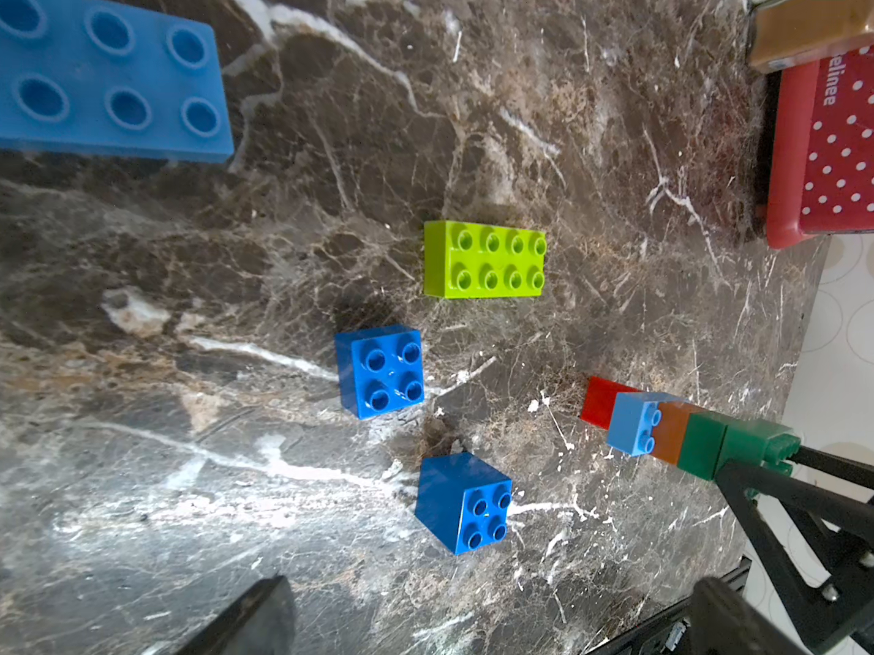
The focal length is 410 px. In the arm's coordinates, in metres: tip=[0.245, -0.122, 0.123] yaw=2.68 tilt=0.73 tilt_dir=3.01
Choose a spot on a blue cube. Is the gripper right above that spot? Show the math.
Blue cube: at (380, 355)
Where the gripper would land: (317, 437)
Gap right in the picture ≈ 0.022 m
Gap up in the picture ≈ 0.035 m
Picture right, in the arm's axes = (cos(yaw), sin(yaw)) = (cos(2.68), sin(2.68)) = (-0.895, 0.445)
Picture up, in the arm's axes = (-sin(yaw), cos(yaw)) = (-0.445, -0.895)
Move = gap right × picture right + gap up × picture up = 0.022 × (-0.895, 0.445) + 0.035 × (-0.445, -0.895) = (-0.035, -0.022) m
New position = tip + move = (0.245, -0.122) + (-0.035, -0.022) = (0.210, -0.144) m
Length of the move = √((-0.035)² + (-0.022)²) = 0.041 m
Lined up (within 0.02 m)? 0.041 ≥ 0.02, so no
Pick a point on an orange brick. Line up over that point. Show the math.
Orange brick: at (674, 424)
Where the gripper would land: (317, 437)
Gap right in the picture ≈ 0.175 m
Gap up in the picture ≈ -0.018 m (measured parallel to the ground, though from here the point appears above the landing spot)
Picture right, in the arm's axes = (cos(yaw), sin(yaw)) = (cos(2.68), sin(2.68)) = (-0.895, 0.445)
Picture up, in the arm's axes = (-sin(yaw), cos(yaw)) = (-0.445, -0.895)
Move = gap right × picture right + gap up × picture up = 0.175 × (-0.895, 0.445) + (-0.018) × (-0.445, -0.895) = (-0.149, 0.094) m
New position = tip + move = (0.245, -0.122) + (-0.149, 0.094) = (0.096, -0.028) m
Length of the move = √((-0.149)² + 0.094²) = 0.176 m
Lined up already (within 0.02 m)? 0.176 ≥ 0.02, so no
